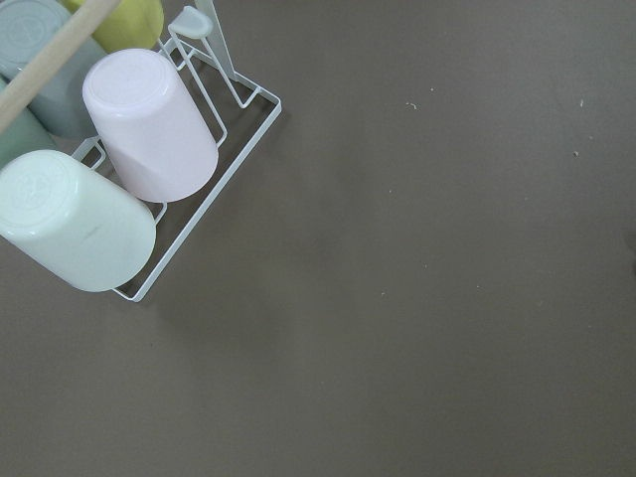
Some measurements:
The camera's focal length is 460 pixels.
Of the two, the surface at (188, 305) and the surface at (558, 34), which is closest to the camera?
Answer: The surface at (188, 305).
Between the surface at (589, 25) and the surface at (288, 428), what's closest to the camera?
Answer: The surface at (288, 428).
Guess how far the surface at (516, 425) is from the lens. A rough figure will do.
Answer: 15 inches.
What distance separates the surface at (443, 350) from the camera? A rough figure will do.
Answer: 15 inches.
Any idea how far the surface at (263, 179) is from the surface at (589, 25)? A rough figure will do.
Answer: 15 inches.
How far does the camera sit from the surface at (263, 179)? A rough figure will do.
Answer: 17 inches.
